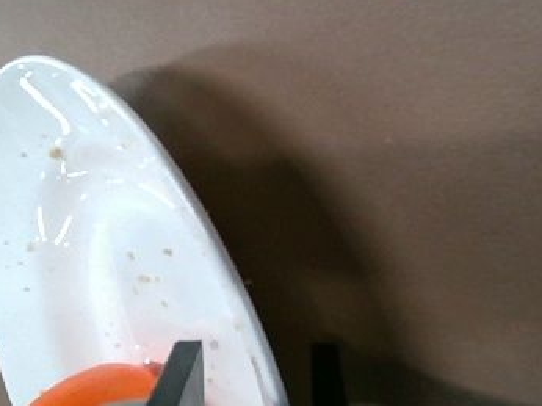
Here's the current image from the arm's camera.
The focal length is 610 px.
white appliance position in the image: Not in the image.
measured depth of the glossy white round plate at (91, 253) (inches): 9.9
